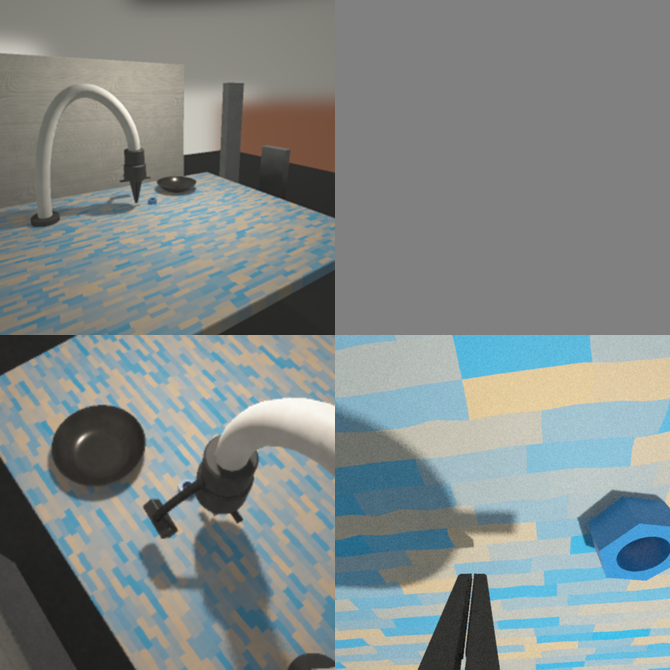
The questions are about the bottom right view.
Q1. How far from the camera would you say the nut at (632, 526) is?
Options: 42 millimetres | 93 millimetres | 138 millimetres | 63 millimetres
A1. 93 millimetres

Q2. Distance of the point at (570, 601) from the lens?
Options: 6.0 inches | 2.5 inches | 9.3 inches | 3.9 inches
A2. 6.0 inches

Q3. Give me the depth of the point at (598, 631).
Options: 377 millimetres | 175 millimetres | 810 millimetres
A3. 175 millimetres

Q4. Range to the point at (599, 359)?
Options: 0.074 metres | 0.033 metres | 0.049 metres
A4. 0.074 metres

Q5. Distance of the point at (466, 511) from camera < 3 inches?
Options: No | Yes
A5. No

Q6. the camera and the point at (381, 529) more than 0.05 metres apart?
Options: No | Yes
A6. Yes

